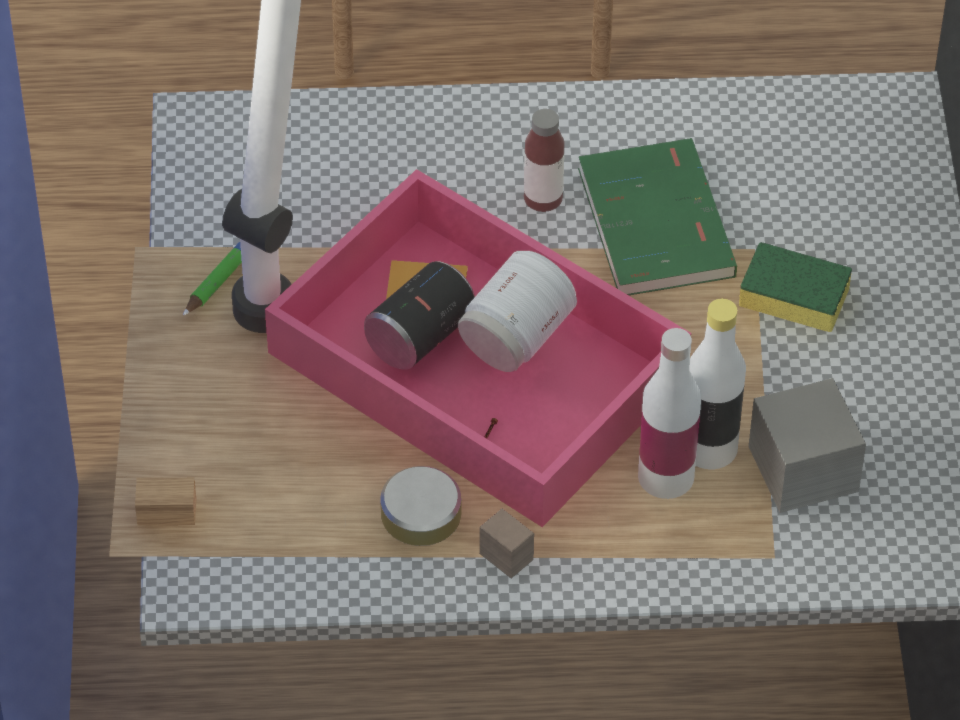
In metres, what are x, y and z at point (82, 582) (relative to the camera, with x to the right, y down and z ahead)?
(-0.523, 0.293, 4.523)

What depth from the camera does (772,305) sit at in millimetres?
3791

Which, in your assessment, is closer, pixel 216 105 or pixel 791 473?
pixel 791 473

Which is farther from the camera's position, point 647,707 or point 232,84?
point 232,84

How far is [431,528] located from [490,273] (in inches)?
14.92

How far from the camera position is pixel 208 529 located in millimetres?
3621

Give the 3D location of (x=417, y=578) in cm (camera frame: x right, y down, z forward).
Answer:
(-6.5, 22.8, 358.3)

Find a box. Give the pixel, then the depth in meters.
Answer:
(806,445), 3.587 meters

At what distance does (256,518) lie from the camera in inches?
142.91

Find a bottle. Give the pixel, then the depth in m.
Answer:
(719, 387), 3.564 m

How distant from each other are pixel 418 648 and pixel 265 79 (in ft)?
3.736

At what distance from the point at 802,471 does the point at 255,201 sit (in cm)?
64.4

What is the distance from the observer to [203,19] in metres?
5.170

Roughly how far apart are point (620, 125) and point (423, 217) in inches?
10.85

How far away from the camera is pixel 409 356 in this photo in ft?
12.136

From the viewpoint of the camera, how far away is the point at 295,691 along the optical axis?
4417mm

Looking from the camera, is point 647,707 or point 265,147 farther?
point 647,707

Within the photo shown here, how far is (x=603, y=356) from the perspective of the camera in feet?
12.355

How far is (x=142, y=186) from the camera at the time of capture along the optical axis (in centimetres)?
495.9
